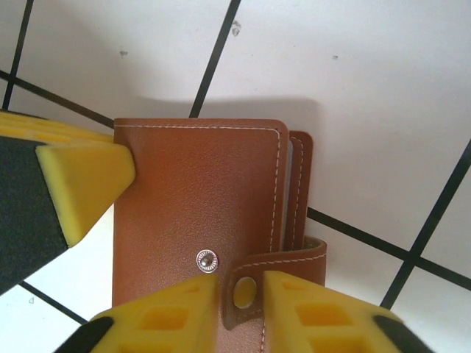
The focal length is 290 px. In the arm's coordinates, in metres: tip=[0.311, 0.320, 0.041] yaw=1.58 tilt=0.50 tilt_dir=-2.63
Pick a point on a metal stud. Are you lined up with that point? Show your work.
Metal stud: at (207, 259)
Going straight down, the gripper lands at: (241, 286)
Error right in the image ≈ -0.016 m
Error up in the image ≈ 0.005 m
Image right, in the arm's axes = (cos(yaw), sin(yaw)) = (cos(1.58), sin(1.58)) = (-0.009, 1.000)
Image up, in the arm's axes = (-sin(yaw), cos(yaw)) = (-1.000, -0.009)
Move = error right × image right + error up × image up = -0.016 × (-0.009, 1.000) + 0.005 × (-1.000, -0.009) = (-0.005, -0.016) m
Target = tip + move = (0.311, 0.320) + (-0.005, -0.016) = (0.306, 0.304) m
Length of the move = √((-0.005)² + (-0.016)²) = 0.017 m
Lined up (within 0.02 m)? 0.017 < 0.02, so yes
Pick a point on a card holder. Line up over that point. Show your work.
Card holder: at (195, 184)
Going straight down, the gripper lands at: (241, 286)
Error right in the image ≈ -0.020 m
Error up in the image ≈ 0.033 m
Image right, in the arm's axes = (cos(yaw), sin(yaw)) = (cos(1.58), sin(1.58)) = (-0.009, 1.000)
Image up, in the arm's axes = (-sin(yaw), cos(yaw)) = (-1.000, -0.009)
Move = error right × image right + error up × image up = -0.020 × (-0.009, 1.000) + 0.033 × (-1.000, -0.009) = (-0.033, -0.020) m
Target = tip + move = (0.311, 0.320) + (-0.033, -0.020) = (0.278, 0.300) m
Length of the move = √((-0.033)² + (-0.020)²) = 0.039 m
Lined up before the move (within 0.02 m)? 0.039 ≥ 0.02, so no
